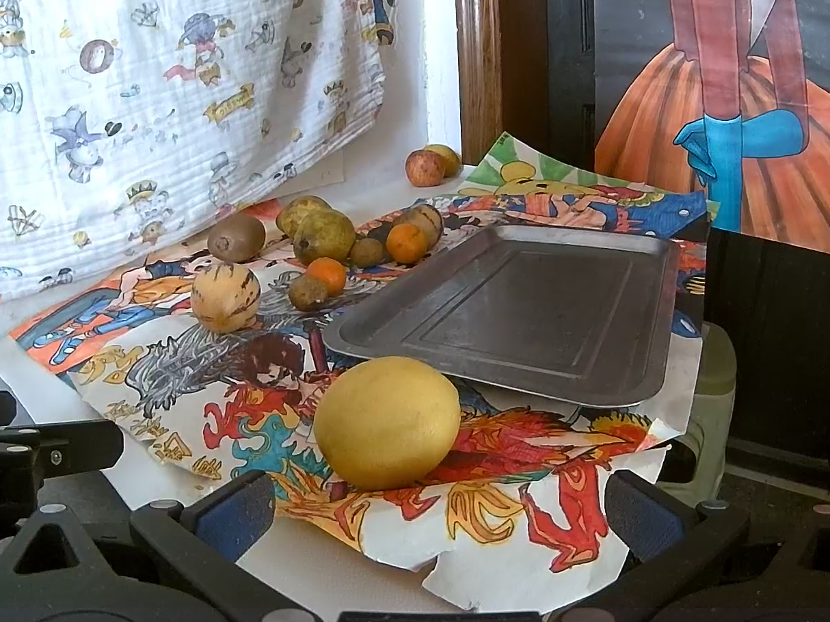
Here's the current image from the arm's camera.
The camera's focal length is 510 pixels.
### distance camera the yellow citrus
19.3 centimetres

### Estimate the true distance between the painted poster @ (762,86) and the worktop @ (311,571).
97.5 centimetres

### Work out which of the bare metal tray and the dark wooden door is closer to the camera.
the bare metal tray

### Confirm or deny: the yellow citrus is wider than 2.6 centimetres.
yes

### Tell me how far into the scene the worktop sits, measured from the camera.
17.7 centimetres

